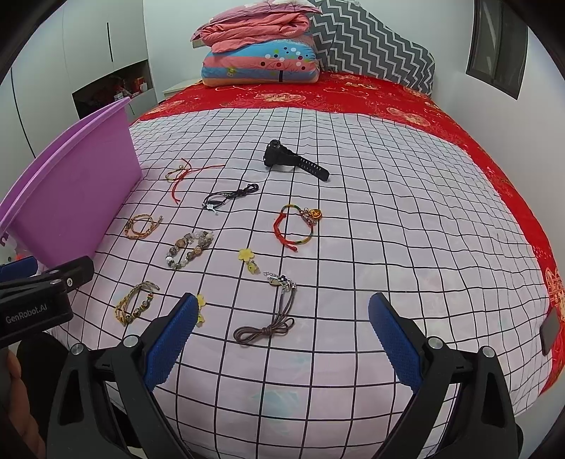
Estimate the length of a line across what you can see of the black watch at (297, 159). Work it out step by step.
Real span ≈ 10.5 cm
Opposite edges: (265, 151), (319, 165)
Span in pixels = √((319 - 265)² + (165 - 151)²) = 56 px
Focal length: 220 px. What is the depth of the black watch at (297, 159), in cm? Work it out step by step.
Distance = focal length × real span / span in pixels = 220 × 10.5 / 56 = 41.2 cm
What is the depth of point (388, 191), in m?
0.370
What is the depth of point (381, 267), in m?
0.271
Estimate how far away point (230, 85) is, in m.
0.955
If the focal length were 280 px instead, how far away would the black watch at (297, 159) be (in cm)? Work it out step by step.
Distance = focal length × real span / span in pixels = 280 × 10.5 / 56 = 52.5 cm
